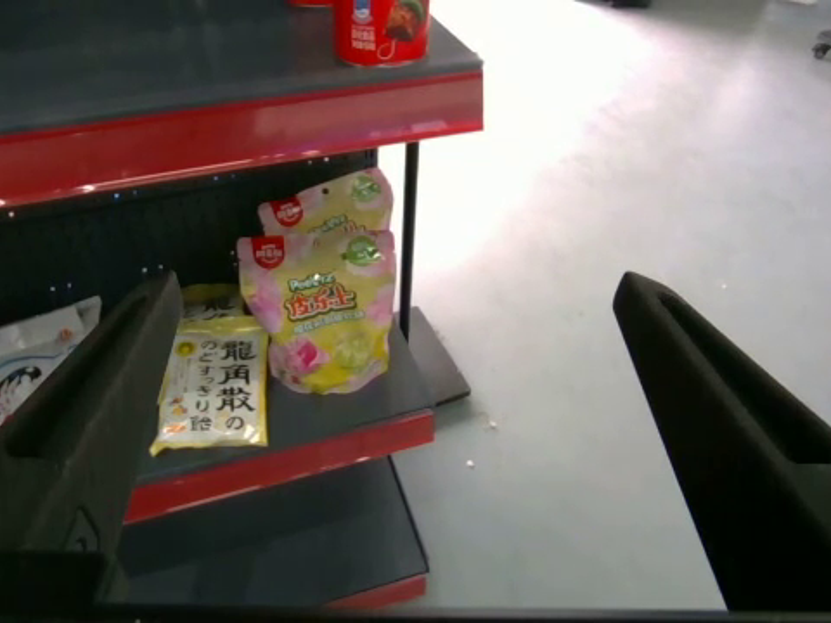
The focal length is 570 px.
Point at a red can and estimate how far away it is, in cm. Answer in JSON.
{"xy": [381, 26], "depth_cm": 36.5}
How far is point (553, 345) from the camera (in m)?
1.563
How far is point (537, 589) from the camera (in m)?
1.123
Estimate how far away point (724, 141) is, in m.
2.269
